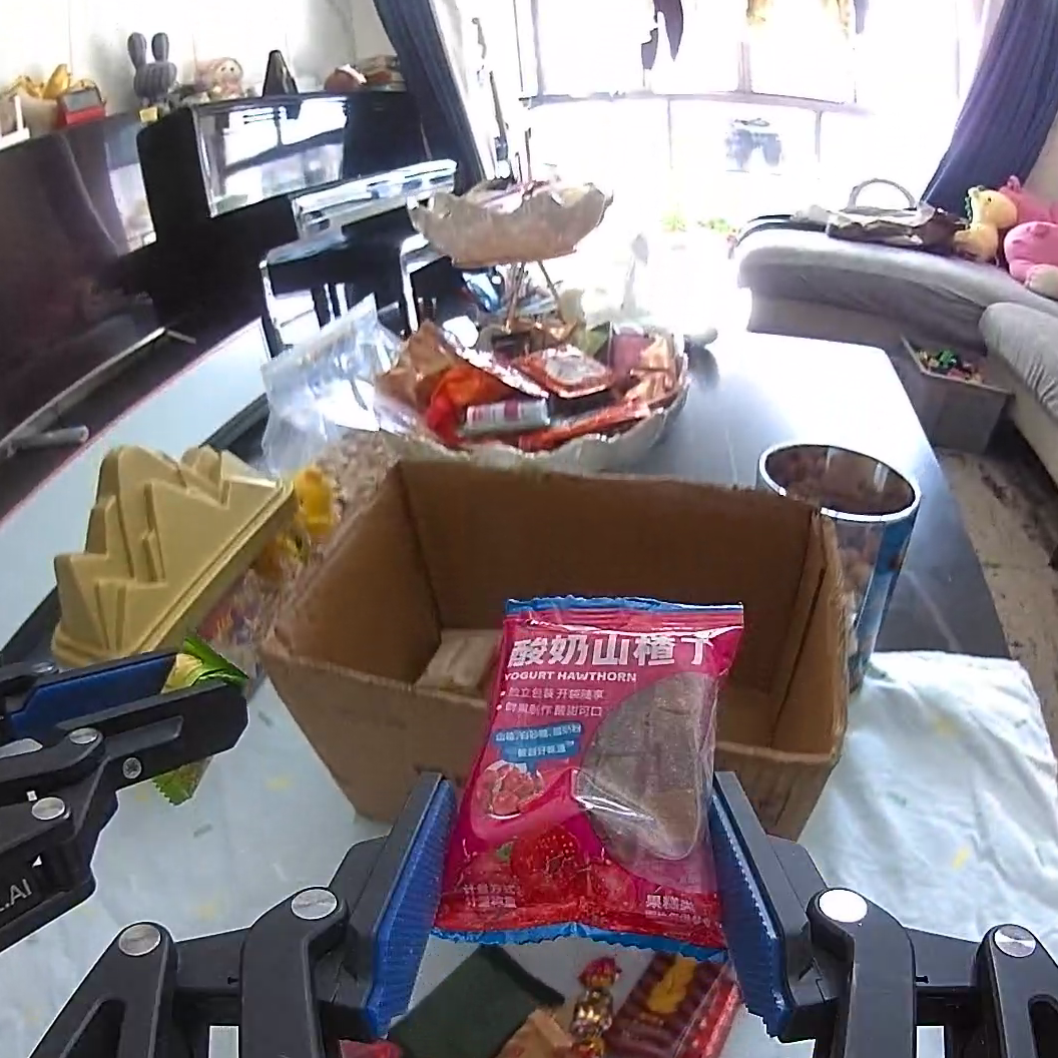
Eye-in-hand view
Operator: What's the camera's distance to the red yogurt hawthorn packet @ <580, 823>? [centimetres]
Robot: 10.2 cm
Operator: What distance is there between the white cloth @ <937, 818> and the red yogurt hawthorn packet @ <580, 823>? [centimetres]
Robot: 30.6 cm
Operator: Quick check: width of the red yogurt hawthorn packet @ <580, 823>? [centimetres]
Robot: 4.4 cm
